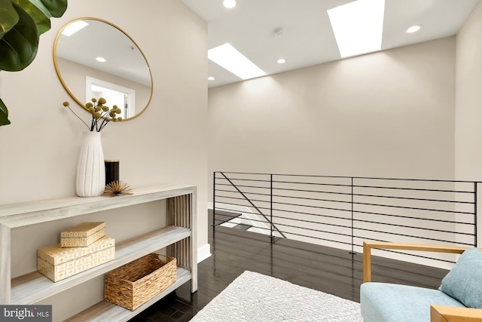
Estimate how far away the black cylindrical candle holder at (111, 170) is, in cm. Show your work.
Edge pixels: (106, 159), (106, 185)
Physical size ≈ 17.4 cm
Size in pixels = 185 − 159 = 26 px
Focal length ≈ 210 px
Distance from the camera = focal length × physical size / size in pixels = 210 × 17.4 / 26 = 140.5 cm
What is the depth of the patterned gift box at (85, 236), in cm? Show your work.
Edge pixels: (60, 235), (105, 233)
Physical size ≈ 25.5 cm
Size in pixels = √((105 − 60)² + (235 − 233)²) = 45 px
Distance from the camera = focal length × physical size / size in pixels = 210 × 25.5 / 45 = 119.0 cm
